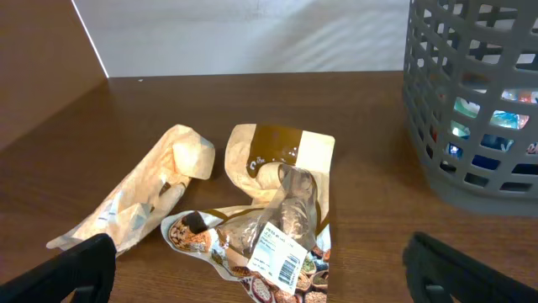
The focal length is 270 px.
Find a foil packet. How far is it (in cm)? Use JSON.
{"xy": [146, 206], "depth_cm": 25.4}
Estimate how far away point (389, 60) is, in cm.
56.2
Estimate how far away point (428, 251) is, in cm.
8.3
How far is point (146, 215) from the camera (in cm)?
24.6
